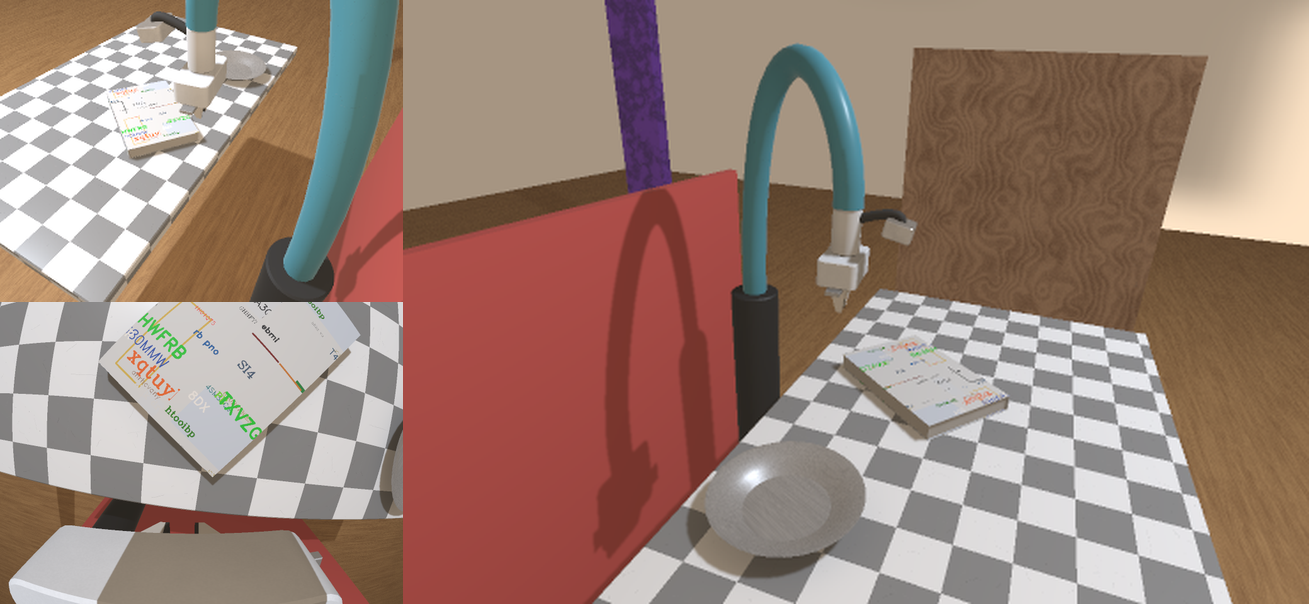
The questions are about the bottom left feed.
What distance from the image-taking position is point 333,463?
0.711 ft

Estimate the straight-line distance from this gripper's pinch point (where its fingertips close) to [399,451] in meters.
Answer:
0.279

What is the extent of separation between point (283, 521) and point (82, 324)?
980 millimetres

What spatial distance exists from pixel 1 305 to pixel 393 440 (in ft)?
1.711

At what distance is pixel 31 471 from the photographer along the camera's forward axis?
20.8 cm

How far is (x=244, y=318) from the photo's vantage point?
0.160 m

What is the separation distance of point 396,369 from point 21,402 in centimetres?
44.1

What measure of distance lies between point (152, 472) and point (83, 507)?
955 millimetres

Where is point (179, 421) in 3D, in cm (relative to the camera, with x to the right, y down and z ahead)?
(-1.7, -2.5, 17.9)

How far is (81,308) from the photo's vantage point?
0.170 meters

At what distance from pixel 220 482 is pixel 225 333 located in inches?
5.35

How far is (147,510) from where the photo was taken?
2.792 feet

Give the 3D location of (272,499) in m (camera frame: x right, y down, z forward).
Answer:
(0.074, 0.049, 0.224)

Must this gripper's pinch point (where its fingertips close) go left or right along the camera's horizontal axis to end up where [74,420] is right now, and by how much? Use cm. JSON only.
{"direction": "left", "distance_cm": 11.3}

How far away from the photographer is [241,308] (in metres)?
0.158

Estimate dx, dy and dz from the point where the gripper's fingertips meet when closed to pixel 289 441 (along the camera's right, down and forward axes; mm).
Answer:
(98, -57, 76)

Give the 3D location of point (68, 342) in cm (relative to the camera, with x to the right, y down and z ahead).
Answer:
(-13.2, -11.0, 17.8)

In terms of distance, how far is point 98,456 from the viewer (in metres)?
0.207

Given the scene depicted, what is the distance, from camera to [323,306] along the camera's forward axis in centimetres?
15.6

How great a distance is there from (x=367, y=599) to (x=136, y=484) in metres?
2.233

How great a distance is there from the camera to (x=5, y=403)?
18.8 cm
